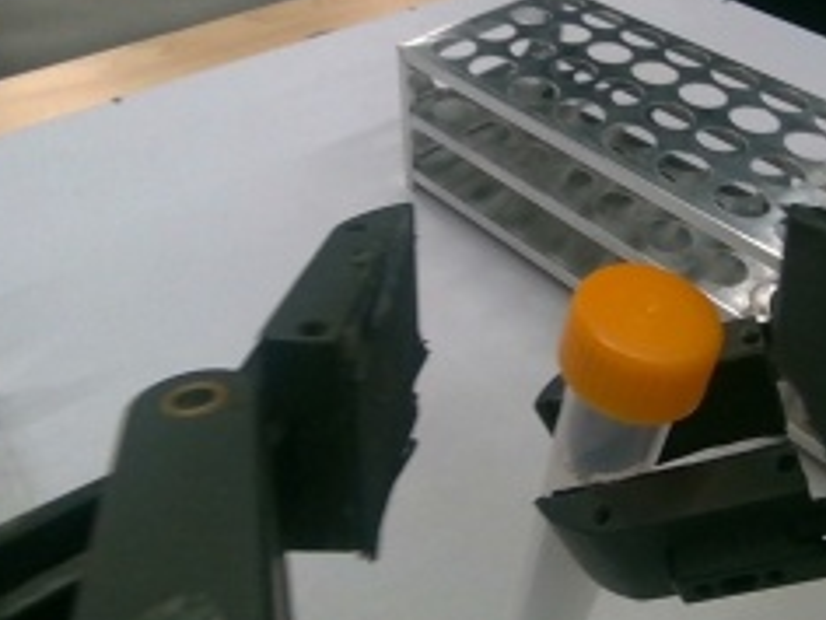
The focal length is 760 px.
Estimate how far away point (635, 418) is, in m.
0.11
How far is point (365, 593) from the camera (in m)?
0.22
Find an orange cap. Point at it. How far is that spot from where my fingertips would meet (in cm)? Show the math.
Where the fingertips would meet: pixel (589, 266), depth ≈ 11.2 cm
Orange cap: pixel (642, 331), depth ≈ 10.5 cm
Ahead = object depth - fingertip depth = 10.5 - 11.2 = -0.7 cm
Right of the fingertips ≈ 0.7 cm
Down from the fingertips ≈ 0.9 cm
Distance = sqrt(ahead^2 + right^2 + down^2) = sqrt((-0.7)^2 + 0.7^2 + 0.9^2) = 1.3 cm
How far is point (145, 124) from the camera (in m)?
0.39
